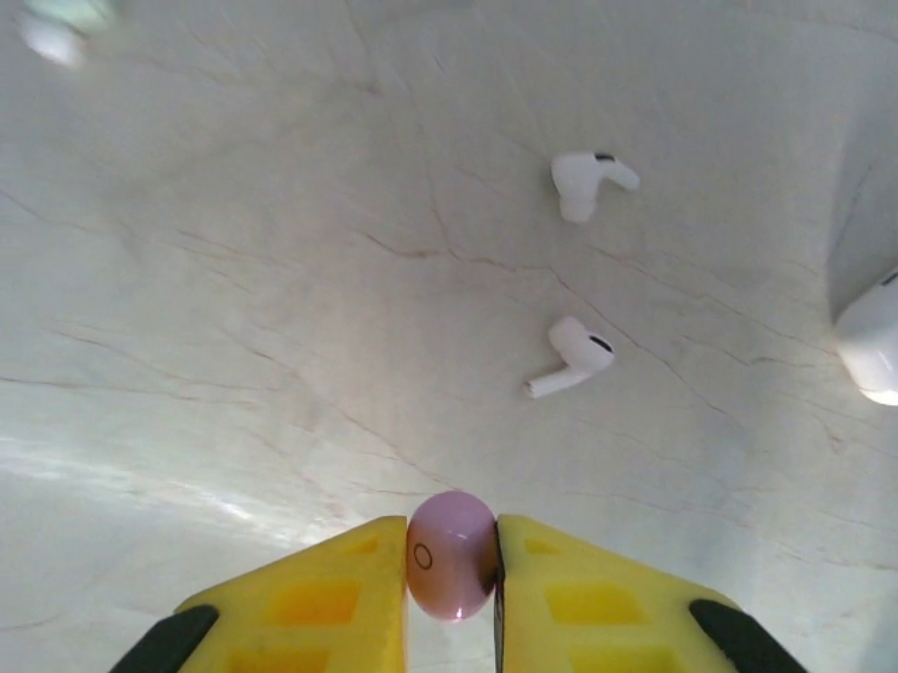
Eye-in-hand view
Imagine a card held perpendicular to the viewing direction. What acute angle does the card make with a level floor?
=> 13 deg
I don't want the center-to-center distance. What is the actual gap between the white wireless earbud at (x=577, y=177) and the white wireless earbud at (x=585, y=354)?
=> 3.2 cm
